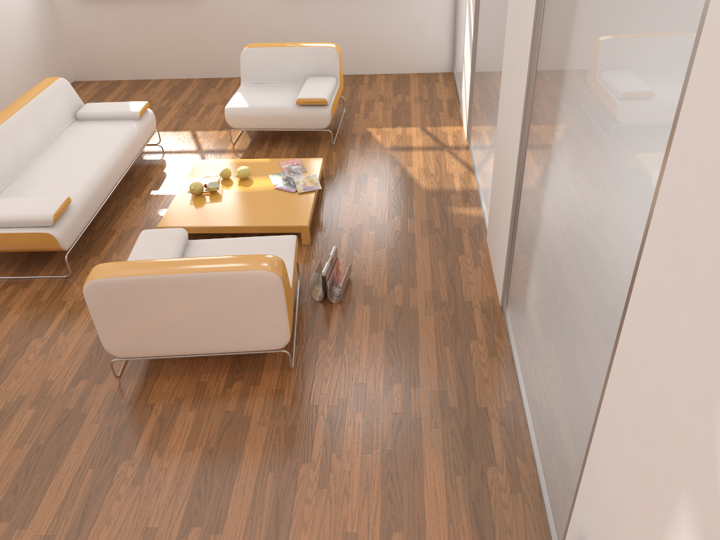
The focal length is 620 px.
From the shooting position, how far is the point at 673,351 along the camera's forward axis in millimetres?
1277

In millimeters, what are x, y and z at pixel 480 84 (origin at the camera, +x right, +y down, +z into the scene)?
(877, -1347, 4533)

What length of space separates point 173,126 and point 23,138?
1.59 m

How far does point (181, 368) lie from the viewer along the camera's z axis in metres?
3.23

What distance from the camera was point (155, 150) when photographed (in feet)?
17.9

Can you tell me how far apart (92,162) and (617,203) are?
12.7 feet

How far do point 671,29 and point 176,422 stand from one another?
253 centimetres

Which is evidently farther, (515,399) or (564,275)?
(515,399)

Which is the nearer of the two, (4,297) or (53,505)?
(53,505)

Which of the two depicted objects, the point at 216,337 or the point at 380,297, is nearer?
the point at 216,337

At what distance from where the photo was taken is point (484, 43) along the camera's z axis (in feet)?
14.2

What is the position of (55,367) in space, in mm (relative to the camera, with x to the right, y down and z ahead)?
(-1596, 511, 3272)

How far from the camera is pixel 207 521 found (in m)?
2.51

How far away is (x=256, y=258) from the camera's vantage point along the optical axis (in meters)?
2.85

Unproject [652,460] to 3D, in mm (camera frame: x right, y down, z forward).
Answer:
(652, 426, 1391)

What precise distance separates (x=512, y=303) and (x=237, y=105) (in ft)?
10.4

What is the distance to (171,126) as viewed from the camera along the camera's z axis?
587 centimetres

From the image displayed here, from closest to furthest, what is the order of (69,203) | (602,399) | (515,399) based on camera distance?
(602,399), (515,399), (69,203)

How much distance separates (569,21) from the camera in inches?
84.2

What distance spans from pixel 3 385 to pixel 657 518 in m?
3.06

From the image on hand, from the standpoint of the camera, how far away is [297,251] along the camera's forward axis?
3556mm

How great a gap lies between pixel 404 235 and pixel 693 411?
304 centimetres

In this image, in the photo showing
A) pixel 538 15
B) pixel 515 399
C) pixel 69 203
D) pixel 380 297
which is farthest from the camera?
pixel 69 203
